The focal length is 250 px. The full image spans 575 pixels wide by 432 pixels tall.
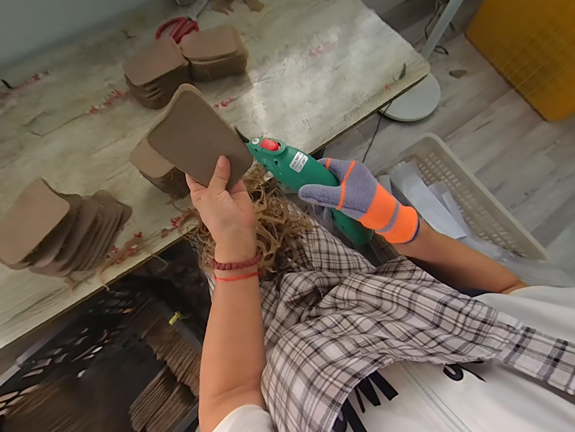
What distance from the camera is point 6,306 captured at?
42.8 cm

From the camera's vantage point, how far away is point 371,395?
0.19m

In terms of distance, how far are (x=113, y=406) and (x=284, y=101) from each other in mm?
889

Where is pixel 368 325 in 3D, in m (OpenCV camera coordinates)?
(0.081, 0.109, 0.246)

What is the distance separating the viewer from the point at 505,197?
3.552 feet

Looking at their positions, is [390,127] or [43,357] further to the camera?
[390,127]

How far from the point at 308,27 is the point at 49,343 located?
94.7cm

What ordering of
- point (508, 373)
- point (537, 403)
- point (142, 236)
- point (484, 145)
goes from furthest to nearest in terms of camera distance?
point (484, 145) → point (142, 236) → point (508, 373) → point (537, 403)

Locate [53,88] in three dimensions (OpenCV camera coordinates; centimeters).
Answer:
(-55.4, -30.0, 58.4)

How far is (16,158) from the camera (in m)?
0.53

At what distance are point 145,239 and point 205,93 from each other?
35.6 centimetres

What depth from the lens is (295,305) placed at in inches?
16.18

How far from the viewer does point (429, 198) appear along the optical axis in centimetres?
83.0

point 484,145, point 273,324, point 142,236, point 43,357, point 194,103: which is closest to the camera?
point 194,103

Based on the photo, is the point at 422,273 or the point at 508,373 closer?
the point at 508,373

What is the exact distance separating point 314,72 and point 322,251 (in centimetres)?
42.9

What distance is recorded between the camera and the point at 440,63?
4.006 feet

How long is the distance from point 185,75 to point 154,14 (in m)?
0.28

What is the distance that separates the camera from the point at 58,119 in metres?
0.56

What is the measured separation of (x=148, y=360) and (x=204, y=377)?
0.58 m

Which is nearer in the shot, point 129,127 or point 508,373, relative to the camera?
point 508,373

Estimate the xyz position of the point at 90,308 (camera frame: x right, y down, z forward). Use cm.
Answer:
(-41.9, 19.6, 52.5)

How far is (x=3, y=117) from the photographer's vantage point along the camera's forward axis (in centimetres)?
55.6
